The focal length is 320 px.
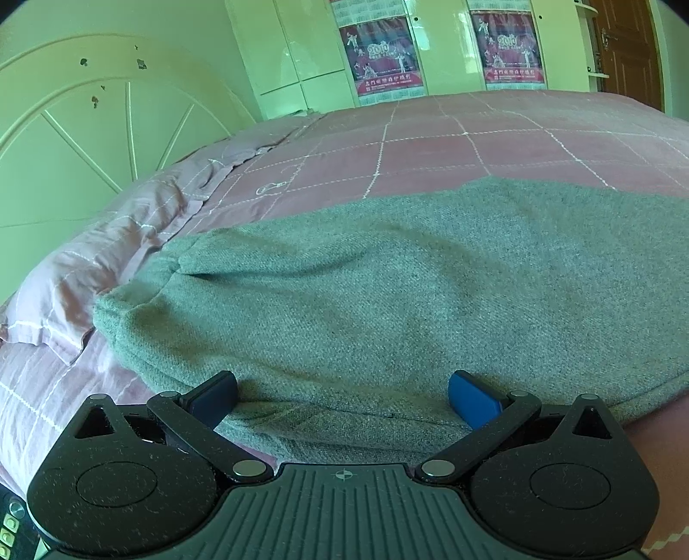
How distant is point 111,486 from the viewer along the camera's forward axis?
45 millimetres

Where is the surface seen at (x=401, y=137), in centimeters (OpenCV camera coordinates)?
(11.2, -32.3, 57.4)

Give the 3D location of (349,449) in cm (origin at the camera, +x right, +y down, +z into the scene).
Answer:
(0.2, 6.6, 13.5)

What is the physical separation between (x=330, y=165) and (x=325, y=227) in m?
0.301

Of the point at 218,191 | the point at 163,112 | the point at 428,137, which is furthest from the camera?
the point at 163,112

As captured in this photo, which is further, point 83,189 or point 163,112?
point 163,112

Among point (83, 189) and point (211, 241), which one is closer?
point (211, 241)

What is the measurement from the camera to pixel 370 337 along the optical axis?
7.19 inches

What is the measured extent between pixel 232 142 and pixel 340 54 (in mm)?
1150

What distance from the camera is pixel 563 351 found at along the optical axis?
0.138m

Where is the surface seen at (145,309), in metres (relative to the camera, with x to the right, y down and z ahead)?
(-0.143, 0.005, 0.201)

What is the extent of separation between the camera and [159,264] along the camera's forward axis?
0.258 m

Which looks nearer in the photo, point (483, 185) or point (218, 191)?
point (483, 185)

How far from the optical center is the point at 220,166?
2.342ft

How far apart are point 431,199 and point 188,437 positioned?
0.920 feet

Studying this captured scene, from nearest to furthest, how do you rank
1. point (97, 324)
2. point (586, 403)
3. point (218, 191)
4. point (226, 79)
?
point (586, 403) < point (97, 324) < point (218, 191) < point (226, 79)

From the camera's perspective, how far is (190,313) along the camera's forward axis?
215mm

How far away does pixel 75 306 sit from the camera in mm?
318

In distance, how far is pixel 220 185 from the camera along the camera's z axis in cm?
65.1

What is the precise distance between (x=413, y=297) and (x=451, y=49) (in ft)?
6.417

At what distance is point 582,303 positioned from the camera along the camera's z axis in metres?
0.158

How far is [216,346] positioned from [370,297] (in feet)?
0.342

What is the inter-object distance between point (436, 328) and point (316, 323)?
0.241 ft
